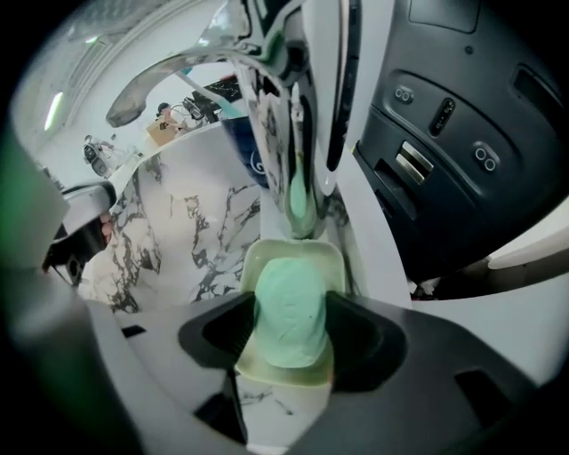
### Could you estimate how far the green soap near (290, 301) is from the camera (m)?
It's about 0.086 m away.

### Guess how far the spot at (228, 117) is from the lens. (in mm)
Estimated at 88 mm.

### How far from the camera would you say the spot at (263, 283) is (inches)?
3.8 in.

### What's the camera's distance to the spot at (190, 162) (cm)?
Its depth is about 25.3 cm.

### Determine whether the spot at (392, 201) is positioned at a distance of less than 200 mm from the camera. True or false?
False

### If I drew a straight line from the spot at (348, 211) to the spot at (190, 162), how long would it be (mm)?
343 mm

